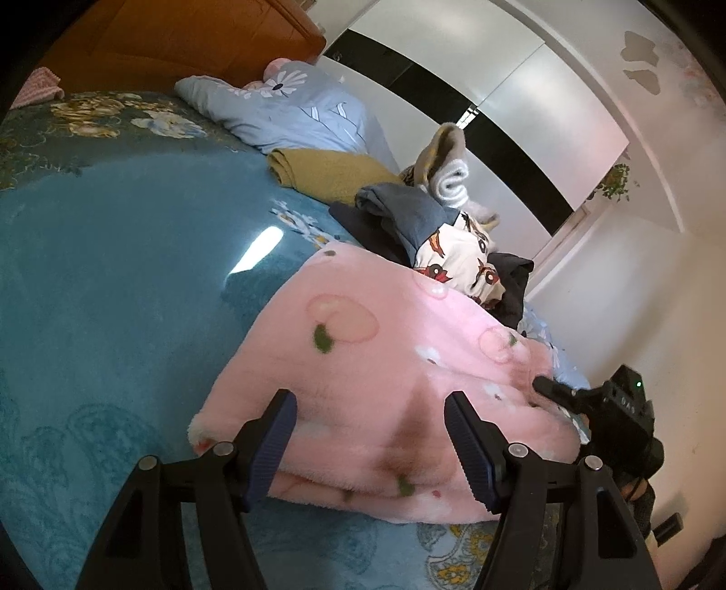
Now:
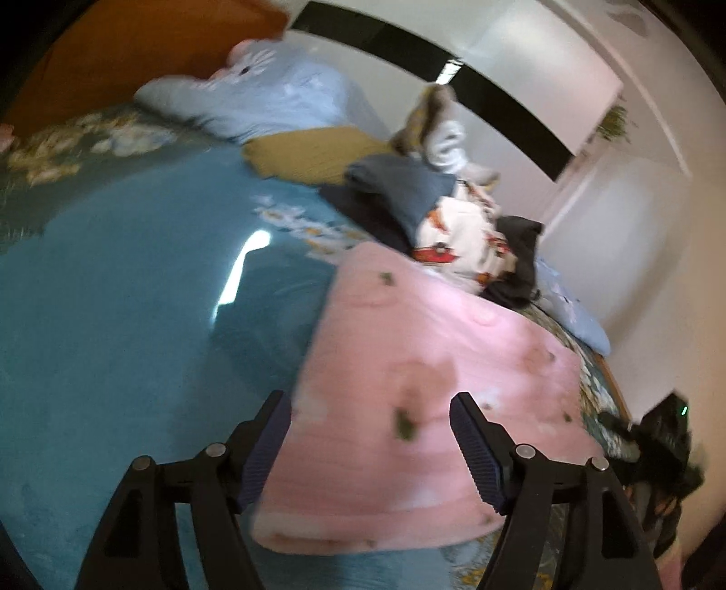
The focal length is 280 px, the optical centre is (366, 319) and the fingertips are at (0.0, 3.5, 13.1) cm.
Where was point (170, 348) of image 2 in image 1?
[182, 294]
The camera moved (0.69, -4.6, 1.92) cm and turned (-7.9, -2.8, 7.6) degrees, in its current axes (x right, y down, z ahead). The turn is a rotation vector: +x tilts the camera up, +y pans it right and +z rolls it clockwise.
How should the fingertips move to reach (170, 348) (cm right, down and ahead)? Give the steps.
Match in image 1: (182, 294)
Lens distortion: too large to triangulate
Depth by eye ~ 16.1 cm
Right of the camera ~ -13.8 cm
Down from the camera ~ 2.0 cm
Offset = (right, down, depth) - fingertips = (-13.8, 2.0, 16.1) - (0.0, 3.5, 13.1) = (-13.8, -1.5, 3.0) cm
Between the fingers? no
